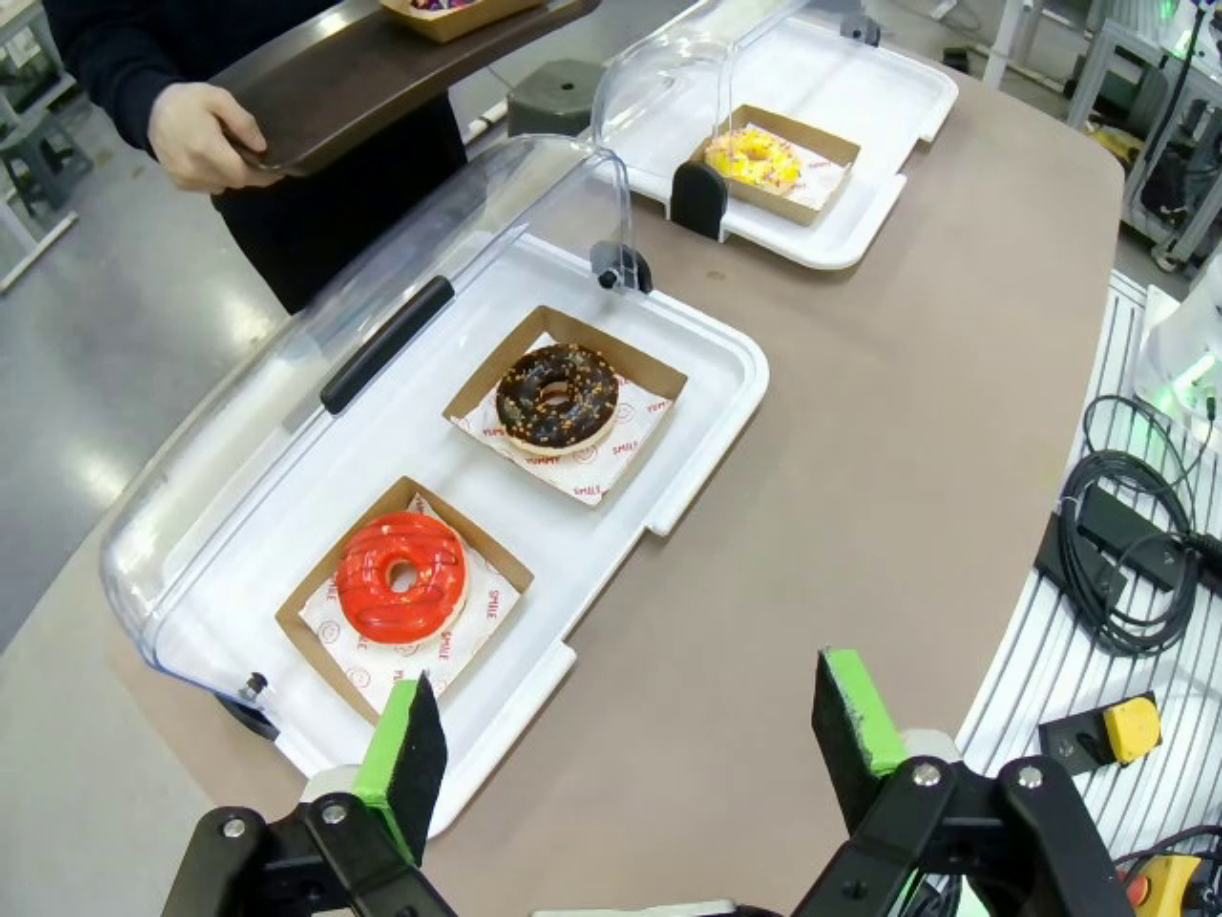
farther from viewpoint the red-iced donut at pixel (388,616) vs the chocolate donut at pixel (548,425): the chocolate donut
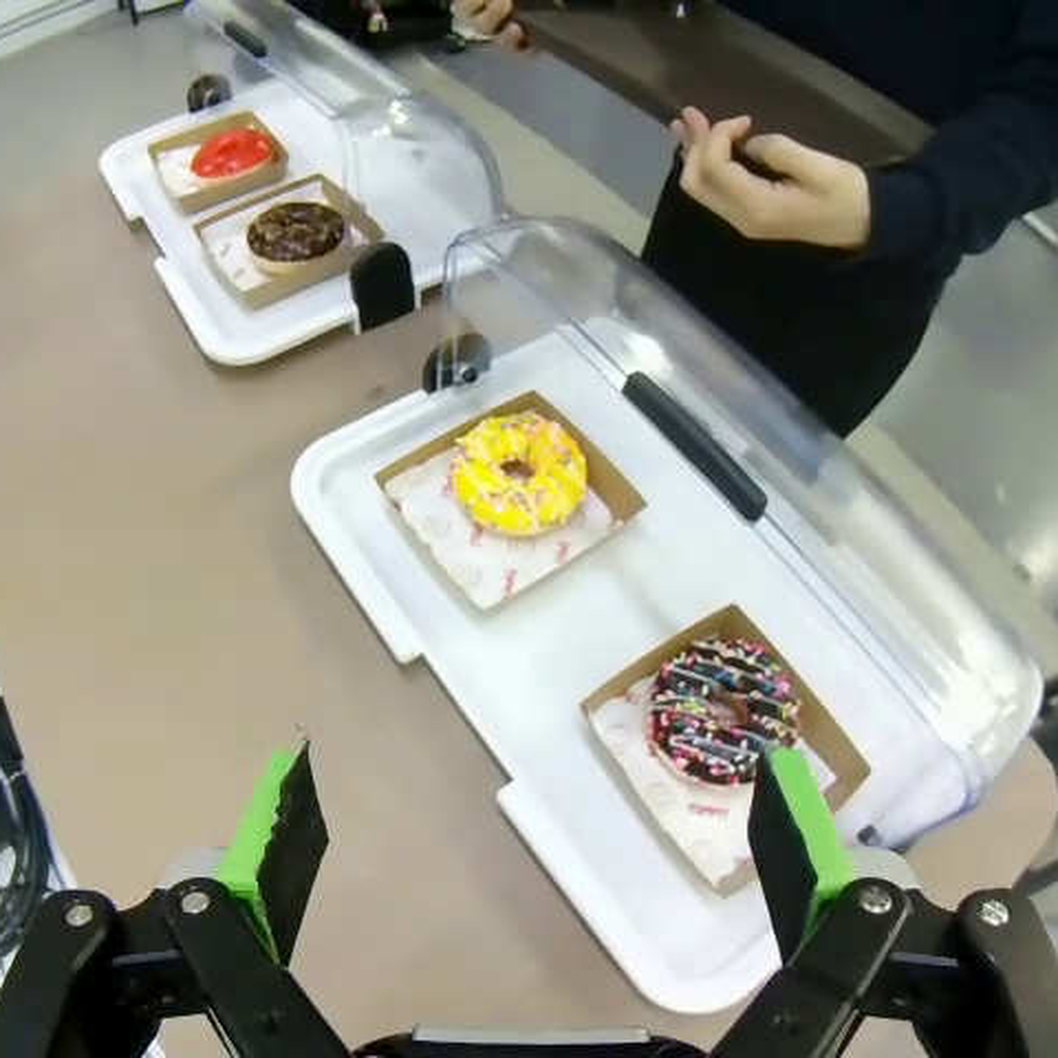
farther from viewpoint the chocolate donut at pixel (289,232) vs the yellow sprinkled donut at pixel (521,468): the chocolate donut
